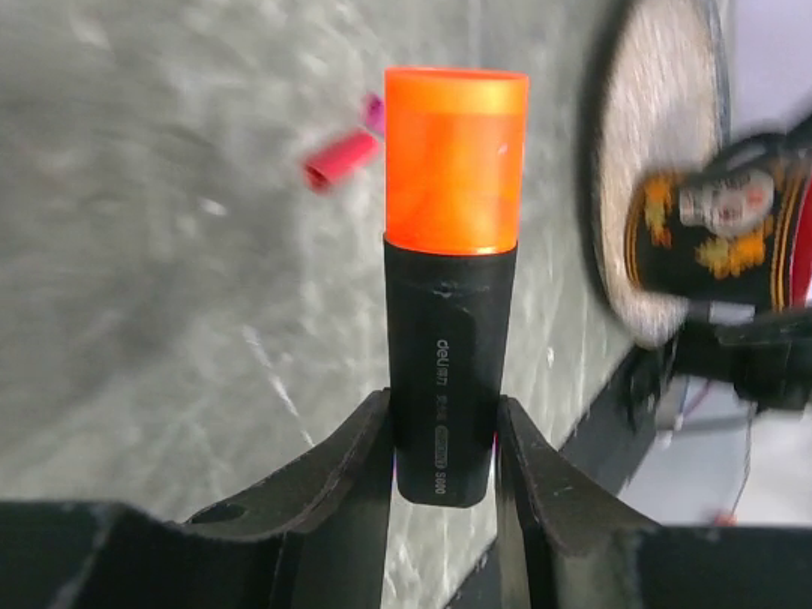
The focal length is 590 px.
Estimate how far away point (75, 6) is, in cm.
15.3
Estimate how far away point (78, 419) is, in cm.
17.0
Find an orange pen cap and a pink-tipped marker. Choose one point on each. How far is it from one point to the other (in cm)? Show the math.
Orange pen cap: at (455, 125), depth ≈ 10.1 cm
Pink-tipped marker: at (348, 153), depth ≈ 22.2 cm
Difference in the image plane ≈ 5.5 cm
Depth difference = 22.2 − 10.1 = 12.1 cm
Straight-line distance = √(difference in the image plane² + depth difference²) = √(5.5² + 12.1²) = 13.3 cm
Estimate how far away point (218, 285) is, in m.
0.198
